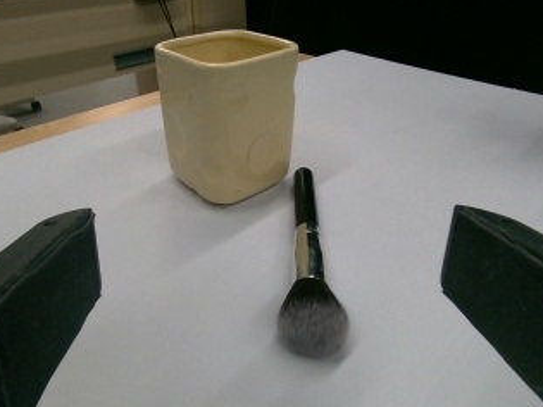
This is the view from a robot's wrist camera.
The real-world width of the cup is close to 9.6 centimeters.
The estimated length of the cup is 13.7 centimeters.
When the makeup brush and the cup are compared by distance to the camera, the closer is the makeup brush.
